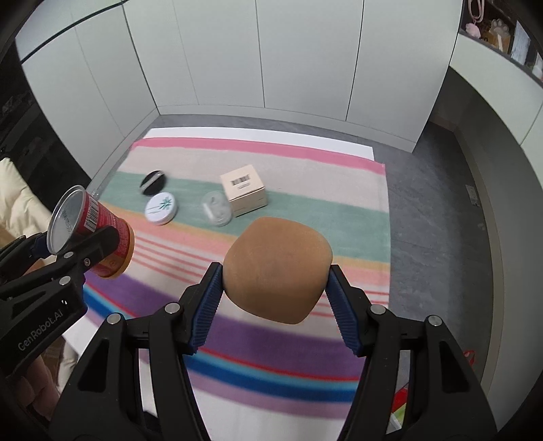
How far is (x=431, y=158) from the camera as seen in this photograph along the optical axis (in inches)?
38.99

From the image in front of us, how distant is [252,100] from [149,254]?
1096mm

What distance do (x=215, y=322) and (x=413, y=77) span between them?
1.139 m

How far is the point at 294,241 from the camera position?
0.381ft

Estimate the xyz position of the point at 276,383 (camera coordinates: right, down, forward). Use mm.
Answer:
(5, 199, 186)

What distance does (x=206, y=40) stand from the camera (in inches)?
30.90

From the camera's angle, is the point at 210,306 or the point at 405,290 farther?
the point at 405,290

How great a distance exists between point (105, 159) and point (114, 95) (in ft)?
1.403

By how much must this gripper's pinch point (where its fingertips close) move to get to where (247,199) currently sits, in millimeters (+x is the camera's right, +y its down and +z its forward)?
(-36, -57, 153)

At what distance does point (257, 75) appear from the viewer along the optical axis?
941mm

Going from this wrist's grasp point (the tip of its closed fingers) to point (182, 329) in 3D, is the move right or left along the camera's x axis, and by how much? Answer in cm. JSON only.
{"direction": "left", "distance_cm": 3.5}

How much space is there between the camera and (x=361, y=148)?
1.225 ft

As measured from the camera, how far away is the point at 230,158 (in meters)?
0.370

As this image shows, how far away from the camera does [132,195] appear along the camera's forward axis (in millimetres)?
341

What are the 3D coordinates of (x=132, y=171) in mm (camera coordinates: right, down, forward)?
(-308, -94, 377)

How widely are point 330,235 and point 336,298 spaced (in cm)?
19.6

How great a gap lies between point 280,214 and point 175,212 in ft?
0.555

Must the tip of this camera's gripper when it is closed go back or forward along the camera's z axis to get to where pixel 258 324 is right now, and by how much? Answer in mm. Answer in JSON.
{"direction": "forward", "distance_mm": 98}

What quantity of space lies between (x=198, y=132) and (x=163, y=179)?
0.148 meters

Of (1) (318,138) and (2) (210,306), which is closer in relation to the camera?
(2) (210,306)

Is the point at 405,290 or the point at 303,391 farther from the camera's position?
the point at 405,290

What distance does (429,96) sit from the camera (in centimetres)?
68.0

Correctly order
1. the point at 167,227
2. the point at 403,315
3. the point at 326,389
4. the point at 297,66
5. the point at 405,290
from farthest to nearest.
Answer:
1. the point at 297,66
2. the point at 405,290
3. the point at 403,315
4. the point at 167,227
5. the point at 326,389

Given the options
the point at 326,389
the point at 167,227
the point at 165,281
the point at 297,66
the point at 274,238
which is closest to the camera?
the point at 274,238

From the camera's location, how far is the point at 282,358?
0.667 feet

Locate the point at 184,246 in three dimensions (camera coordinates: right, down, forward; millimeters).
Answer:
(-129, 47, 285)

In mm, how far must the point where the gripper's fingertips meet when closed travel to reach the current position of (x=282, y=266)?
24
